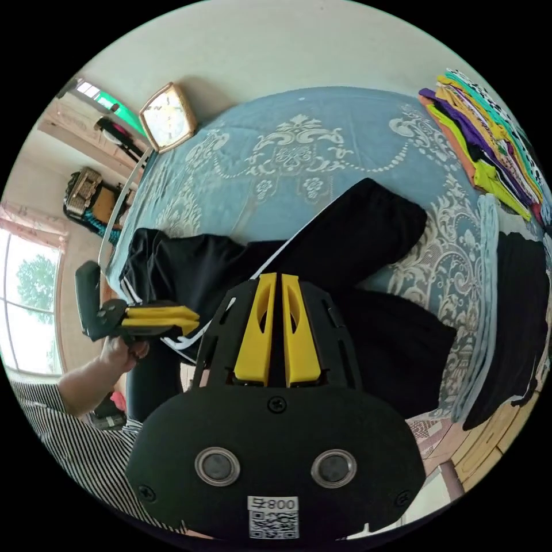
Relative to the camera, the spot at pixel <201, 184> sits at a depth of 374 millimetres.
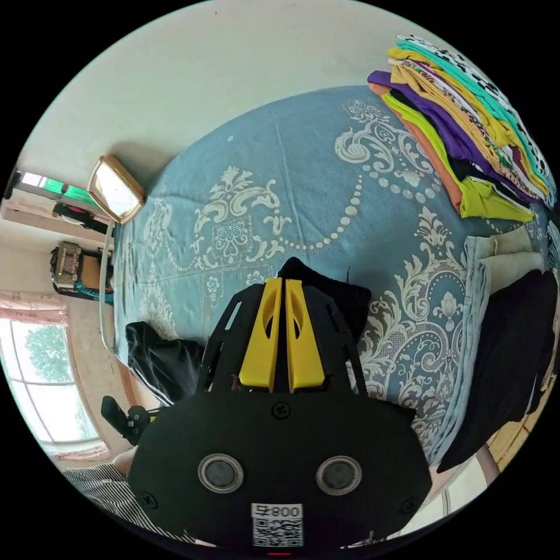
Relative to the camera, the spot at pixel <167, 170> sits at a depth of 457 millimetres.
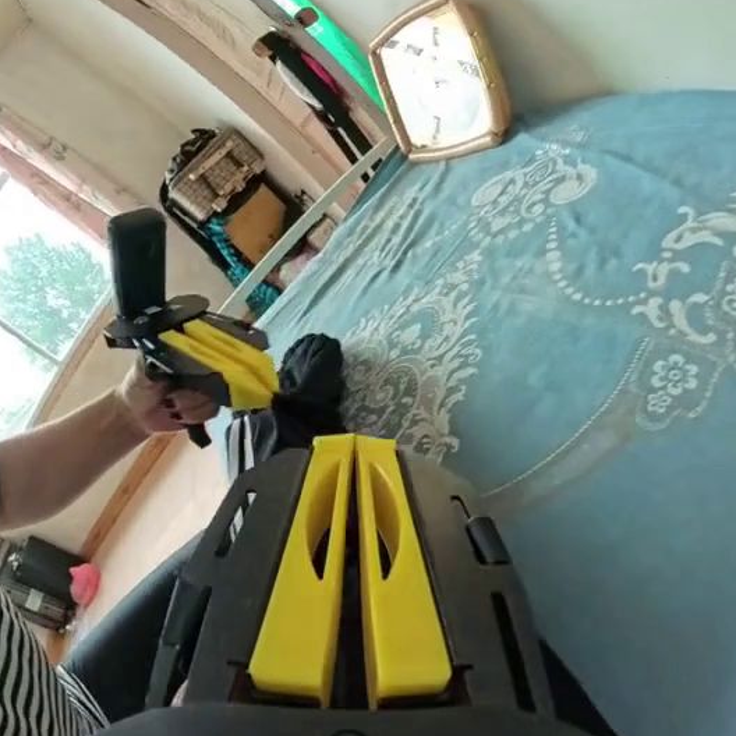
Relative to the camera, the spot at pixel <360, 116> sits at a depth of 973 millimetres.
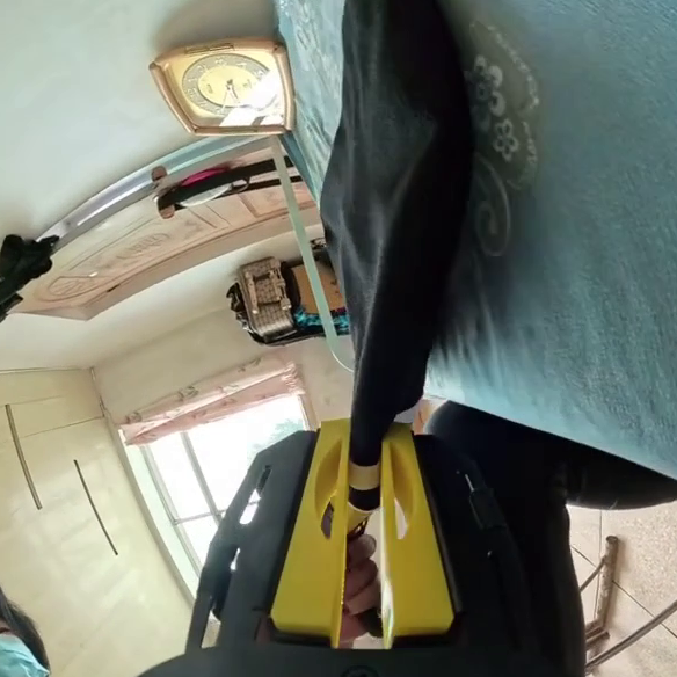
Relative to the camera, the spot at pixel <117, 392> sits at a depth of 2799 millimetres.
